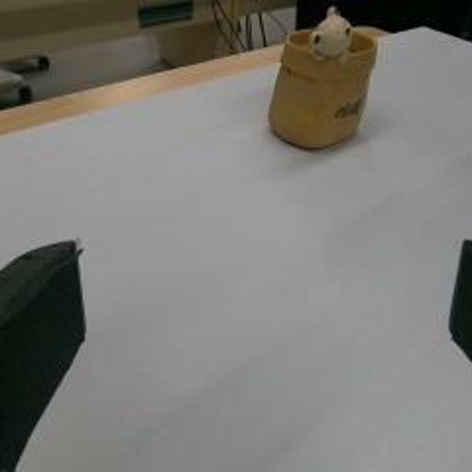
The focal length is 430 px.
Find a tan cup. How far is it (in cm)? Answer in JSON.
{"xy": [319, 99], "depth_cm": 33.1}
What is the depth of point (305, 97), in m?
0.334
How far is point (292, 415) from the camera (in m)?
0.191
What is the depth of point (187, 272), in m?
0.255
